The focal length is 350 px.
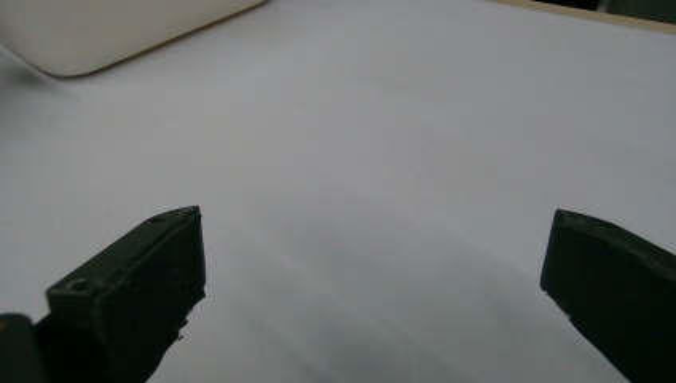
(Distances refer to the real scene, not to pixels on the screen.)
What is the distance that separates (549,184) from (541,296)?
0.217 feet

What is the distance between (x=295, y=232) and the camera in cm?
16.5

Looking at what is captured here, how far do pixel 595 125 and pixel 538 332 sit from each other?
145 mm

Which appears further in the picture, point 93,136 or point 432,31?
point 432,31

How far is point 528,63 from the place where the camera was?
26.1 centimetres

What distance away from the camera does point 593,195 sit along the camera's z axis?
0.557 feet

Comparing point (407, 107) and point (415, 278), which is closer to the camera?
point (415, 278)

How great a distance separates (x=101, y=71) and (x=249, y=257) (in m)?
0.243

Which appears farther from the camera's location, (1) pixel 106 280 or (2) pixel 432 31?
(2) pixel 432 31

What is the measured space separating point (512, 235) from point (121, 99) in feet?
0.897

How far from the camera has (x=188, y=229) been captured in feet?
0.268

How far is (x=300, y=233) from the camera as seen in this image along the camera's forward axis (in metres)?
0.164

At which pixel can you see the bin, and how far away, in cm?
(120,24), 27.2 cm

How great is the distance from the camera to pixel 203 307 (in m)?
0.142

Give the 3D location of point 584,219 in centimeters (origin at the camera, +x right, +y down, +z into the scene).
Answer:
(5.7, 0.7, 8.0)

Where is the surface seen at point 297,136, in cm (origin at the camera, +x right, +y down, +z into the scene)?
(-2.5, -3.4, 21.6)

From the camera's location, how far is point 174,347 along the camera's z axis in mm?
131

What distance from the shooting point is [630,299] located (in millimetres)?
68
